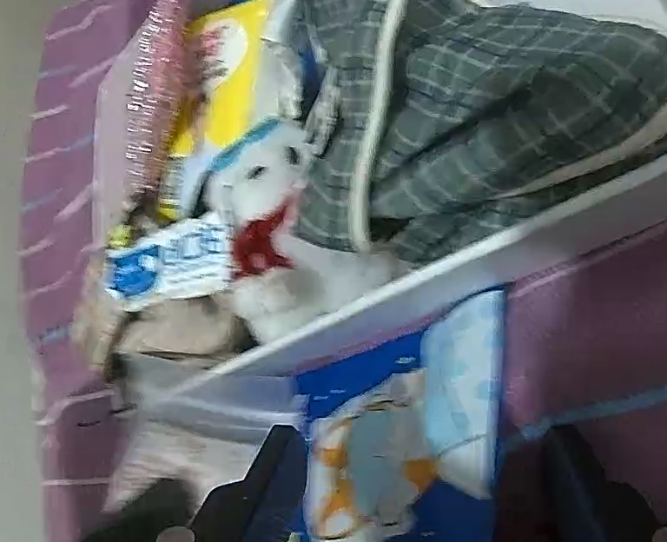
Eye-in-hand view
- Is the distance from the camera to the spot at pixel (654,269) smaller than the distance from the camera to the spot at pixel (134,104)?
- Yes.
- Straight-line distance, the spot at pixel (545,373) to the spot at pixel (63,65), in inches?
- 18.1 in.
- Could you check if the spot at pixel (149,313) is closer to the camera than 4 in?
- No.
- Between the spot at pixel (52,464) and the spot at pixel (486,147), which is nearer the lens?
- The spot at pixel (486,147).
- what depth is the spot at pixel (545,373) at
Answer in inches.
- 4.6 in.
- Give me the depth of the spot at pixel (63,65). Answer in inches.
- 15.9 in.
